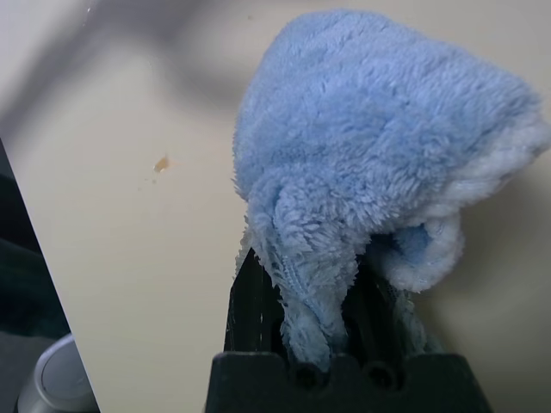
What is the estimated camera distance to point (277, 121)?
77 millimetres

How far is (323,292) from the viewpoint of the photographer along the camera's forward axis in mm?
76

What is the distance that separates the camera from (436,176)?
0.067m

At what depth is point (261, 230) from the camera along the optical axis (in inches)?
2.96

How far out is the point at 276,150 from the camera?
0.251ft

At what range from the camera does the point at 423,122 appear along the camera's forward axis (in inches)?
2.61

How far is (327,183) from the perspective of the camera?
0.072 metres

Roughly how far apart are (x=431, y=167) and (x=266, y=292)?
0.153 feet

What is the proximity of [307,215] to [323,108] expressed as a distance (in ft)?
0.075

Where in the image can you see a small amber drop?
(160, 163)

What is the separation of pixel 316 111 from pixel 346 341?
0.052 m

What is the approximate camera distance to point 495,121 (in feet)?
0.210

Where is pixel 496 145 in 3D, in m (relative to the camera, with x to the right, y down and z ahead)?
(0.044, -0.012, 0.065)

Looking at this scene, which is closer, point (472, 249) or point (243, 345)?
point (243, 345)

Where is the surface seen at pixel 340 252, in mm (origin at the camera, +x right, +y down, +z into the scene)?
(15, 10, 75)

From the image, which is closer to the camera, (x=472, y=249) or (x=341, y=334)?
(x=341, y=334)
